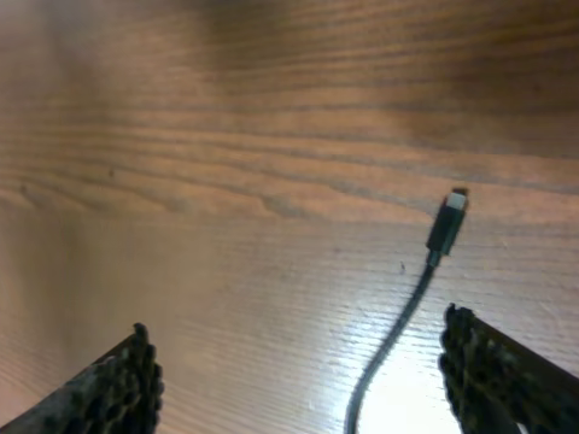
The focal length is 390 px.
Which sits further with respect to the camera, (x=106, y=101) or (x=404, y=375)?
(x=106, y=101)

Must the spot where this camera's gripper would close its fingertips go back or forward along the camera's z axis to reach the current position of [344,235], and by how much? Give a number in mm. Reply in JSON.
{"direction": "forward", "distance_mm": 121}

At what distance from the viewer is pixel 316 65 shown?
218mm

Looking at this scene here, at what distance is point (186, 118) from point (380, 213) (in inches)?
5.72

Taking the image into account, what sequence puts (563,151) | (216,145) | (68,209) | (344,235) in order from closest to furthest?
(563,151) < (344,235) < (216,145) < (68,209)

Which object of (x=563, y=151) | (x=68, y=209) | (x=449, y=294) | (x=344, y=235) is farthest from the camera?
(x=68, y=209)

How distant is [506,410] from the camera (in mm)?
68

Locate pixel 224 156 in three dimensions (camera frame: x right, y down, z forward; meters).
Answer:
(-0.041, -0.039, 0.249)

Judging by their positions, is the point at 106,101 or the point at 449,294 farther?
the point at 106,101

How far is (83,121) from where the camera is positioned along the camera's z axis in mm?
311

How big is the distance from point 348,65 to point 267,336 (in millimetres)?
165

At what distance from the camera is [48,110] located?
33.1cm

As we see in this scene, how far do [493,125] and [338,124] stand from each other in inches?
3.00

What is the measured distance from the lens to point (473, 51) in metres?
0.182

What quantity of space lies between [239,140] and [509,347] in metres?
0.198

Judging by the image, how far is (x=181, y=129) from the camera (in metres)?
0.265

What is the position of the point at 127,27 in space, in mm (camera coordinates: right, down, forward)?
(-119, -139, 284)

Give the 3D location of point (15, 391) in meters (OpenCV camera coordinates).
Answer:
(-0.269, 0.171, 0.379)

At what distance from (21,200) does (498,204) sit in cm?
38.7

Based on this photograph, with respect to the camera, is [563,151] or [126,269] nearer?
[563,151]

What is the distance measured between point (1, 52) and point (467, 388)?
45.6cm

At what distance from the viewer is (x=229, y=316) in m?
0.254

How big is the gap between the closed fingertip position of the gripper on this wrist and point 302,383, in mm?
152

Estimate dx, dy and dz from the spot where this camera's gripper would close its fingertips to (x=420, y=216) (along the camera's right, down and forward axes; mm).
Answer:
(66, -35, 101)

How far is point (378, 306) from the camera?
209 mm

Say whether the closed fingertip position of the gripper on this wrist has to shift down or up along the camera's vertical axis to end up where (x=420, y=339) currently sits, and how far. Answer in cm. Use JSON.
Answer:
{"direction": "down", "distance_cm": 2.8}

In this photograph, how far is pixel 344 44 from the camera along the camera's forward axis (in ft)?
0.689
